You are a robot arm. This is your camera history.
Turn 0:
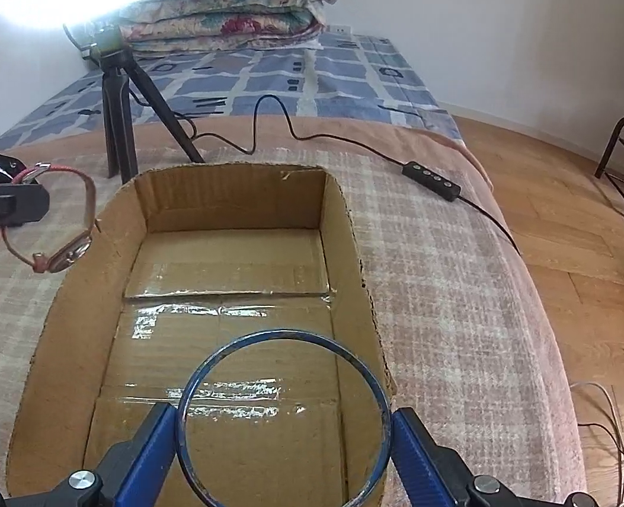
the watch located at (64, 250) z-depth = 0.166m
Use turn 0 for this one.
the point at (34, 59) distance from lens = 0.685m
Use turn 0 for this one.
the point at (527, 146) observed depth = 1.424m
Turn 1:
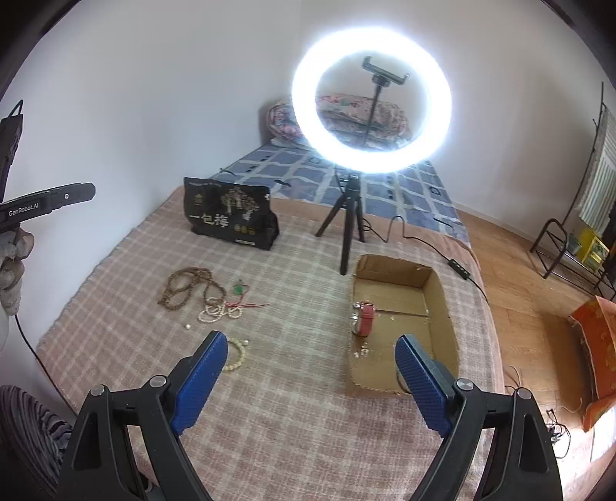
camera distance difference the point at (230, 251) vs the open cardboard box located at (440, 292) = 0.122m
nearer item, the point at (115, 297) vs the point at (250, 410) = the point at (250, 410)
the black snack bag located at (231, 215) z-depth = 0.506m
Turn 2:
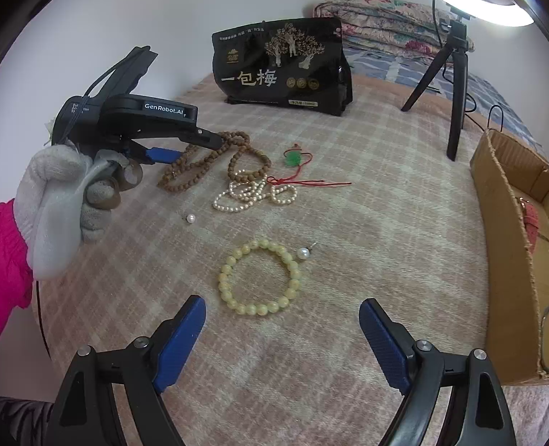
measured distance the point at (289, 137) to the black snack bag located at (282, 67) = 0.130m
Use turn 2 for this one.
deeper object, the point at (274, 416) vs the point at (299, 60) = the point at (299, 60)
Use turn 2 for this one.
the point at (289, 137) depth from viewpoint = 0.263m
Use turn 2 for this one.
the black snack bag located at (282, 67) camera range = 0.278m
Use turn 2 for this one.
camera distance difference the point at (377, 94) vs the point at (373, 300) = 0.231m
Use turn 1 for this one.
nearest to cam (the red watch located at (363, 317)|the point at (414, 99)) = the red watch located at (363, 317)
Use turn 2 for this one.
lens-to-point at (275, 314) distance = 0.140m
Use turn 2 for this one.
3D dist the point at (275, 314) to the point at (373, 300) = 0.069m
